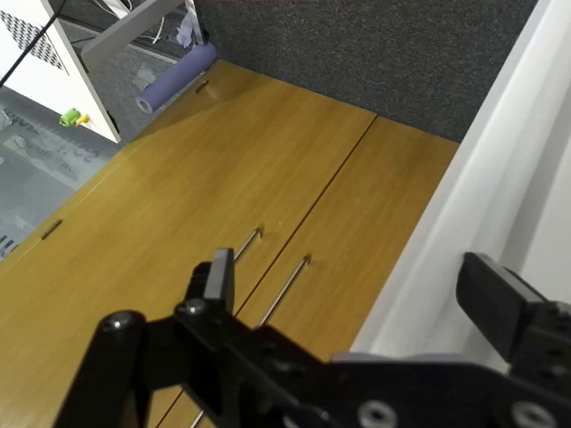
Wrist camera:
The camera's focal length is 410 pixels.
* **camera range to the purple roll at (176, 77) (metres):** 1.98
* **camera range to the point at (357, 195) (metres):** 1.60
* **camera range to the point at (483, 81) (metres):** 1.47
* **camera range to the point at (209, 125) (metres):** 1.86
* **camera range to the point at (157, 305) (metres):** 1.38
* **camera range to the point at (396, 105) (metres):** 1.75
